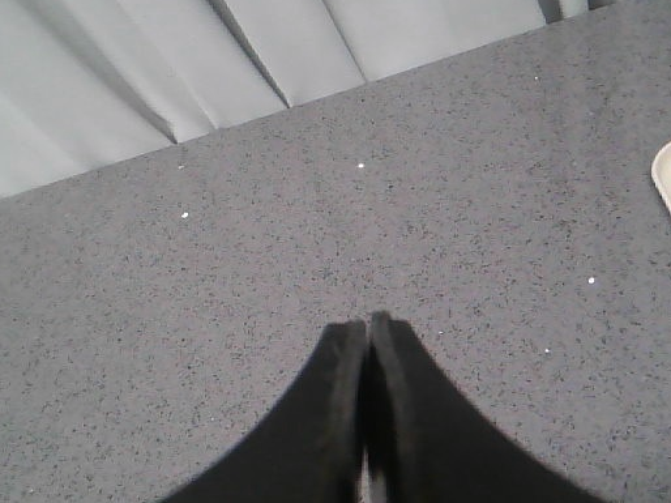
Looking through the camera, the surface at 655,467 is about 36.4 cm away.
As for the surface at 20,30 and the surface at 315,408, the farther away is the surface at 20,30.
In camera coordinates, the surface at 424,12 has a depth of 61.3 cm.
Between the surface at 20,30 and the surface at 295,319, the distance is 37.8 cm.
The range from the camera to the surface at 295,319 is 52.2 cm.
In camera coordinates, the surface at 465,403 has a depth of 8.6 cm.
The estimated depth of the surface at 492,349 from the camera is 44.3 cm.
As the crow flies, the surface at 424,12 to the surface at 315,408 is 59.1 cm.
